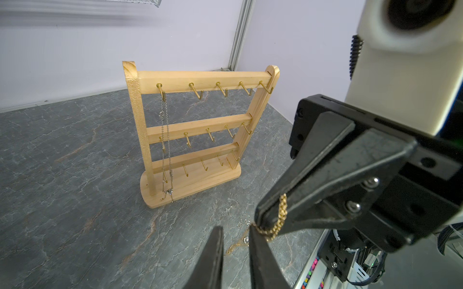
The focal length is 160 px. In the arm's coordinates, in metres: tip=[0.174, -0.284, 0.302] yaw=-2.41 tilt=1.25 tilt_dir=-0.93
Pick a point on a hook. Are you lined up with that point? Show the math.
Hook: pixel (192, 84)
Going straight down, the gripper lands at: (233, 234)
Offset right in the image ≈ -0.052 m
Offset up in the image ≈ 0.174 m
Image right, in the arm's axes = (cos(yaw), sin(yaw)) = (cos(-2.41), sin(-2.41)) = (-0.744, -0.668)
Image up, in the arm's axes = (-sin(yaw), cos(yaw)) = (0.668, -0.744)
Move = offset right × image right + offset up × image up = -0.052 × (-0.744, -0.668) + 0.174 × (0.668, -0.744) = (0.155, -0.095) m
Target = tip + move = (0.174, -0.284) + (0.155, -0.095) = (0.329, -0.379) m
Length of the move = √(0.155² + (-0.095)²) = 0.182 m
Lined up (within 0.02 m)? 0.182 ≥ 0.02, so no
